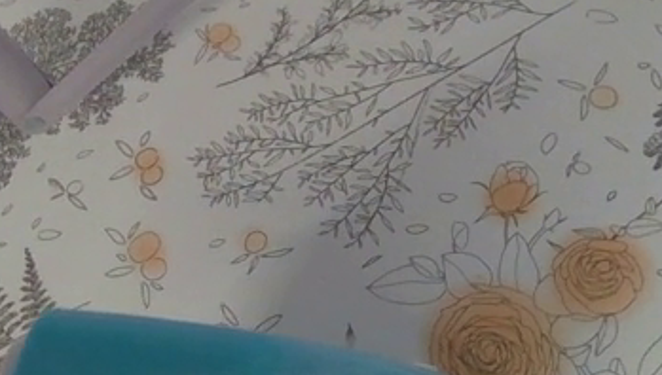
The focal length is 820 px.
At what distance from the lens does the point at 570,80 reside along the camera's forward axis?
11.74 inches

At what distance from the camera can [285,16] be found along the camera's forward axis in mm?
332

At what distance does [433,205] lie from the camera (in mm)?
287

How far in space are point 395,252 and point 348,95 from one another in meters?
0.07

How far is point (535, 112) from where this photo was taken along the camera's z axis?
29.5 centimetres

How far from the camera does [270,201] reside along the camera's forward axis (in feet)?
0.98

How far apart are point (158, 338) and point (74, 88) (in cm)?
19.2

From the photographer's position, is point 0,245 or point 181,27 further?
point 181,27

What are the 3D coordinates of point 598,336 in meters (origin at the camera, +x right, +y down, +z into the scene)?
(0.082, 0.046, 0.260)

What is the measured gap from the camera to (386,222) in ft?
0.94

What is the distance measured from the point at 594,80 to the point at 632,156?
0.104ft

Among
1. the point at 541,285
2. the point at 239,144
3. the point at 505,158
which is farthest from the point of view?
the point at 239,144

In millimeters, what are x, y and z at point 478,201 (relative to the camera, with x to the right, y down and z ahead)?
(50, 5, 285)

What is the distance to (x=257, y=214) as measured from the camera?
0.975ft

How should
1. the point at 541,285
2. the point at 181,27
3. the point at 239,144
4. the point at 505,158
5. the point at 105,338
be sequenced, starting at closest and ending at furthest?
the point at 105,338 < the point at 541,285 < the point at 505,158 < the point at 239,144 < the point at 181,27

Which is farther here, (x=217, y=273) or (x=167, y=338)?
(x=217, y=273)

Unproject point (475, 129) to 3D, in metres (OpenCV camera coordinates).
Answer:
(0.051, -0.021, 0.297)

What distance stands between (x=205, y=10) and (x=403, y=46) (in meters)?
0.09

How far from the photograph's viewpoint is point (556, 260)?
27.2 cm

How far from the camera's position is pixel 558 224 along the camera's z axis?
0.28 m

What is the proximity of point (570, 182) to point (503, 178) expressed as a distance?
0.02 m

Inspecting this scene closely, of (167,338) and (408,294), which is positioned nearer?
(167,338)

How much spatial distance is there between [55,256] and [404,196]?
0.13 meters
